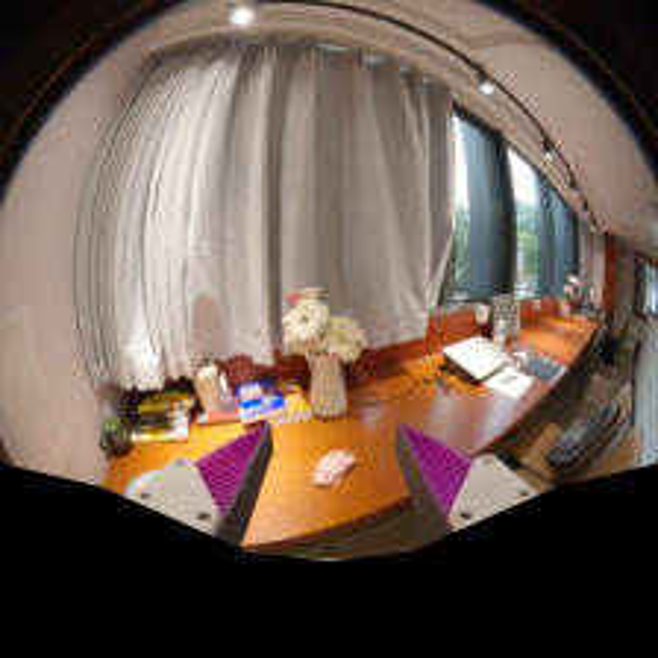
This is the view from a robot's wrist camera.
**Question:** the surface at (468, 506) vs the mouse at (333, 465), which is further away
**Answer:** Looks like the mouse at (333, 465).

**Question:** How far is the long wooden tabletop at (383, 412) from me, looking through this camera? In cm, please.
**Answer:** Around 79.3 centimeters.

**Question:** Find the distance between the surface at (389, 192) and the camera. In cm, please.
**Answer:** Somewhere near 79.3 centimeters.

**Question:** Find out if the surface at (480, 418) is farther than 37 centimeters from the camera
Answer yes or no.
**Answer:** Yes.

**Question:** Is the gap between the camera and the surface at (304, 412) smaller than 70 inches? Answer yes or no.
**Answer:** Yes.

